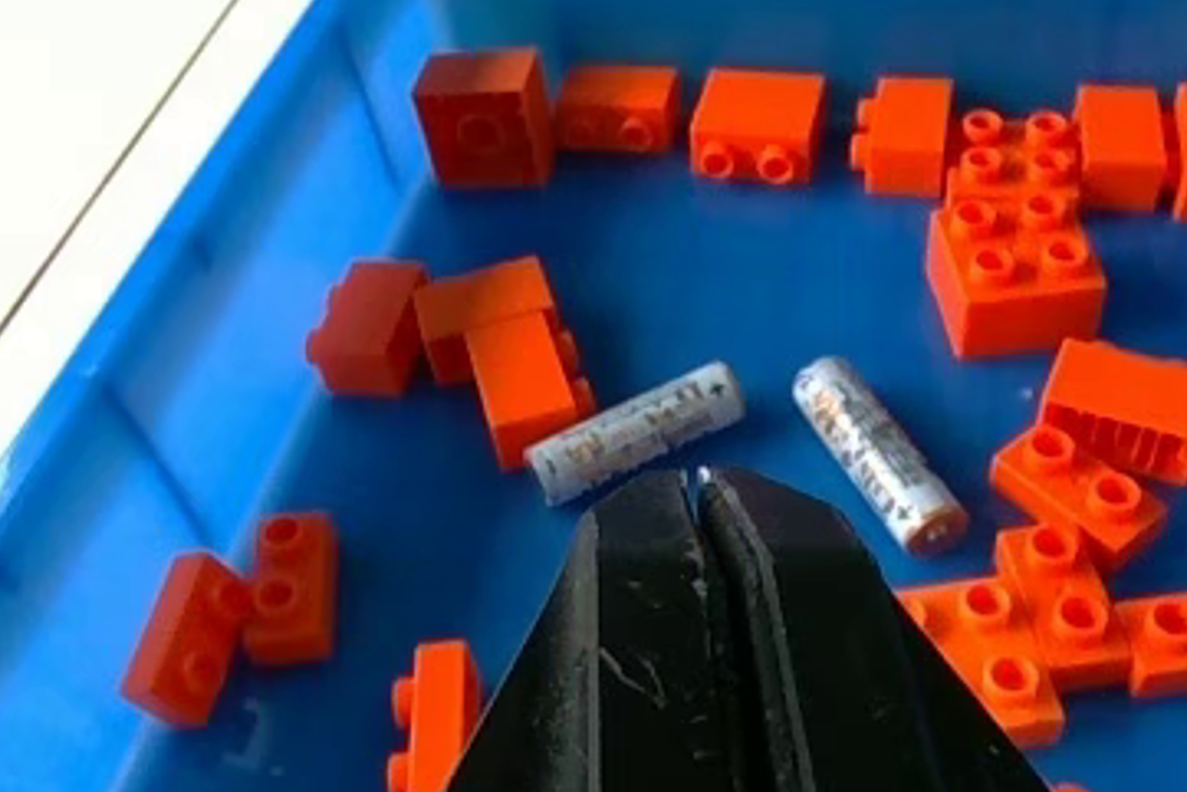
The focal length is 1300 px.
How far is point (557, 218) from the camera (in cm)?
33.5
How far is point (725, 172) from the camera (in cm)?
33.0
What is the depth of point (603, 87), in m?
0.346
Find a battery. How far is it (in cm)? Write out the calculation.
Position in the image: (833, 399)
Edges: (811, 367), (947, 548)
Size in the image = √((947 - 811)² + (548 - 367)²) = 226 px
Real size ≈ 4.7 cm
Distance from the camera = focal length · real size / size in the image = 1300 · 4.7 / 226 = 27.0 cm
